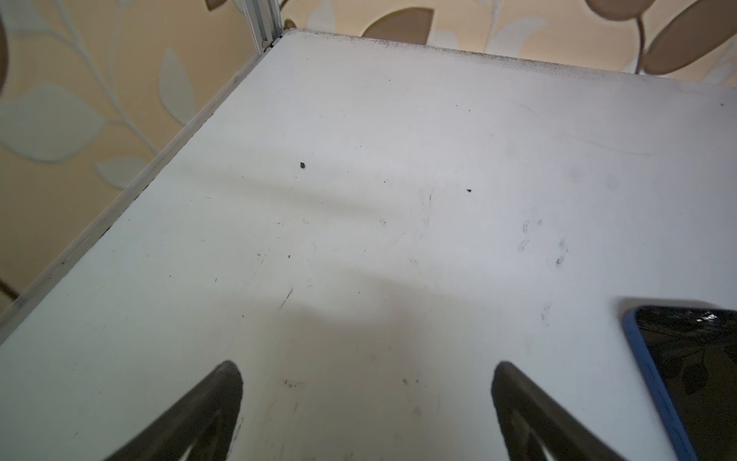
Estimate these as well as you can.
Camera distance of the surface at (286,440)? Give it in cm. 12 centimeters
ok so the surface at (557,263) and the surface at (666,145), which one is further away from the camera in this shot The surface at (666,145)
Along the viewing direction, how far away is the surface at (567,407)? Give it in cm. 13 centimeters
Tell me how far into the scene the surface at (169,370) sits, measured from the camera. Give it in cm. 14 centimeters
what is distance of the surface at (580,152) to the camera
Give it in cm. 23 centimeters
